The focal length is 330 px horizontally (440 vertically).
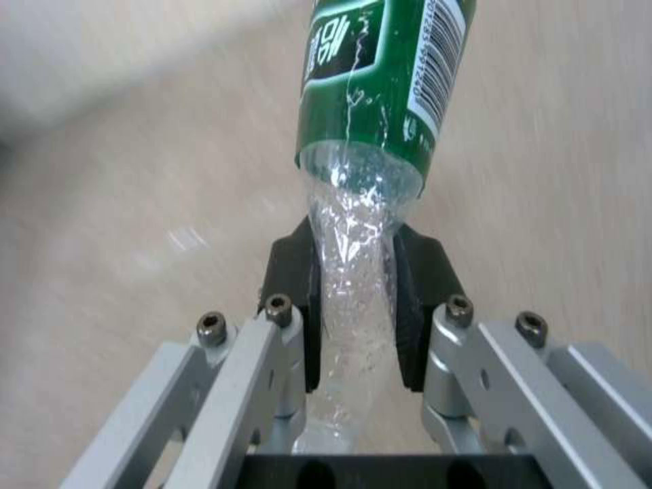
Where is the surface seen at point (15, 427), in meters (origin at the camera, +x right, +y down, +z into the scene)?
(-0.314, 0.135, 0.334)

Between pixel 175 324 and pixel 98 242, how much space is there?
19.9 centimetres

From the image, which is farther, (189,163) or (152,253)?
(189,163)

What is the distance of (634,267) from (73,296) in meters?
0.558

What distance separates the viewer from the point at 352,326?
4.21 inches

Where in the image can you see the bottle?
(360,169)

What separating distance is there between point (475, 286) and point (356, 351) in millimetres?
187

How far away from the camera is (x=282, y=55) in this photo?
1.799ft

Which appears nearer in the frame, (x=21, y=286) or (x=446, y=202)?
(x=446, y=202)

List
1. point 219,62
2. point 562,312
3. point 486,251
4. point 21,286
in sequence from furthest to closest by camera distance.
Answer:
point 219,62
point 21,286
point 486,251
point 562,312

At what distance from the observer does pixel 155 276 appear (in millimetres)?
380

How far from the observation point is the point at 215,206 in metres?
0.409

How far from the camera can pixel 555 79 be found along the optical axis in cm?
34.4

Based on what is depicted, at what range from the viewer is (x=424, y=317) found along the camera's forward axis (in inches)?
3.60

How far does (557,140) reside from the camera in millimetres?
306

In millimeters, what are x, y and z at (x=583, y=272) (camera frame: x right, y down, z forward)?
(188, 13, 243)

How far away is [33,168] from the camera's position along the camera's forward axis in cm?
61.9

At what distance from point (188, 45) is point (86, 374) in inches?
20.10
